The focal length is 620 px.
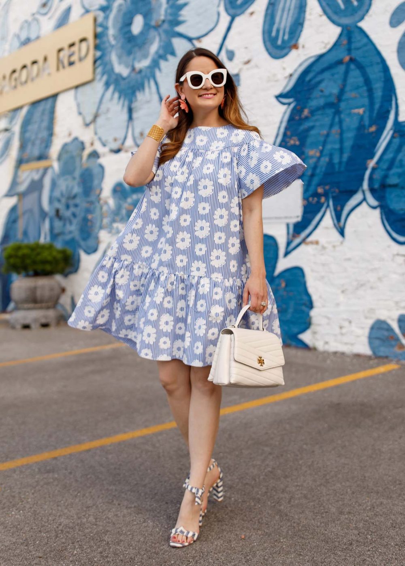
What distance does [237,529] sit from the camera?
7.76 feet

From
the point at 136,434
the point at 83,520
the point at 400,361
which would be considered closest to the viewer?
the point at 83,520

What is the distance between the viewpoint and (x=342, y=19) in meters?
5.52

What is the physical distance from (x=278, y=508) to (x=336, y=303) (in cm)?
338

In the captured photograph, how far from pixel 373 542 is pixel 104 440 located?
1.77 m

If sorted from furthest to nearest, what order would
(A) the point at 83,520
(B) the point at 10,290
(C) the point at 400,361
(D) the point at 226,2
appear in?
1. (B) the point at 10,290
2. (D) the point at 226,2
3. (C) the point at 400,361
4. (A) the point at 83,520

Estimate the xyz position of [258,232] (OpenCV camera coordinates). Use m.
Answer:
(0.22, -0.20, 2.40)

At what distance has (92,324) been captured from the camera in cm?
254

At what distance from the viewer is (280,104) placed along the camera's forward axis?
6.07 metres

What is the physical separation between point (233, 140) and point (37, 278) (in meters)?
6.55

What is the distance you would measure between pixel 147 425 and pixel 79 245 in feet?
17.5

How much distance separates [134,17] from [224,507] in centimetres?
690

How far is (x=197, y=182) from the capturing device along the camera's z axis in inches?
95.0

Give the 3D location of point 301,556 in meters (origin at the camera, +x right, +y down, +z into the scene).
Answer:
(0.34, 0.94, 2.12)

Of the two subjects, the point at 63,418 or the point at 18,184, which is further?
the point at 18,184

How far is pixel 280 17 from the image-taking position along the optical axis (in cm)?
605

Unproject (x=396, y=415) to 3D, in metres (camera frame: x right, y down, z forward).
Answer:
(1.18, 0.81, 3.75)

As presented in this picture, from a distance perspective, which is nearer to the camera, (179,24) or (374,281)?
(374,281)

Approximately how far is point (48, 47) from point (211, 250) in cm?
821

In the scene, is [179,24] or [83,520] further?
[179,24]

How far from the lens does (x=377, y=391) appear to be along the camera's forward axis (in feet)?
14.3

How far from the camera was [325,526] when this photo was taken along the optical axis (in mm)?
2346

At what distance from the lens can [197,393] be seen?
2.44 meters
